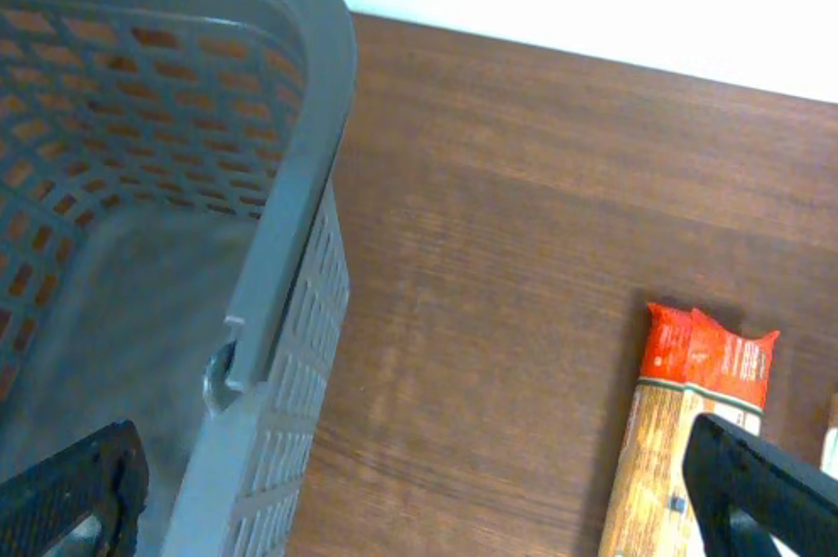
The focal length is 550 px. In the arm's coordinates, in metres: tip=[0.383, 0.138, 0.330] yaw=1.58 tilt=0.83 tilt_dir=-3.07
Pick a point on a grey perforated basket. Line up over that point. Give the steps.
Grey perforated basket: pixel (115, 85)
Where the gripper would land: (447, 465)
Offset right in the image ≈ -0.184 m
Offset up in the image ≈ 0.199 m
Image right, in the arm's axes = (cos(yaw), sin(yaw)) = (cos(1.58), sin(1.58)) = (-0.009, 1.000)
Image up, in the arm's axes = (-sin(yaw), cos(yaw)) = (-1.000, -0.009)
Move = offset right × image right + offset up × image up = -0.184 × (-0.009, 1.000) + 0.199 × (-1.000, -0.009) = (-0.197, -0.186) m
Goal = tip + move = (0.383, 0.138) + (-0.197, -0.186) = (0.186, -0.048) m
Distance to move = √((-0.197)² + (-0.186)²) = 0.271 m
Lined up before moving (within 0.02 m)? 0.271 ≥ 0.02, so no
